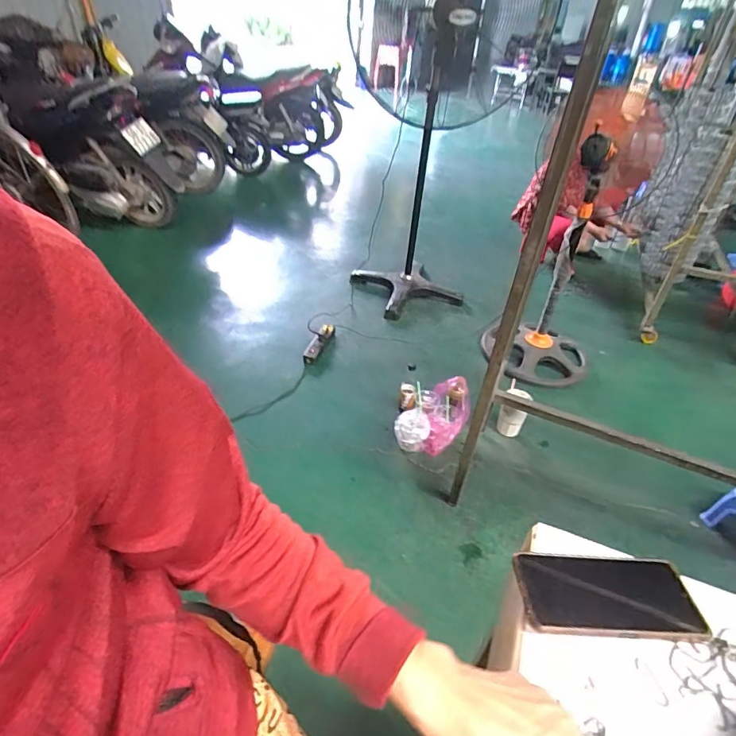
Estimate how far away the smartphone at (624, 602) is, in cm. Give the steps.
Edge pixels: (519, 591), (694, 602)
Real size across the view: about 16.9 cm
Apparent size = sqrt((694 - 519)^2 + (602 - 591)^2) = 175 px
Focal length: about 460 px
Depth = focal length * real size / apparent size = 460 * 16.9 / 175 = 44.4 cm
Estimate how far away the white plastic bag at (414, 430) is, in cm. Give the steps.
Edge pixels: (412, 408), (412, 452)
Real size across the view: about 15.6 cm
Apparent size = 452 - 408 = 44 px
Depth = focal length * real size / apparent size = 460 * 15.6 / 44 = 163.1 cm
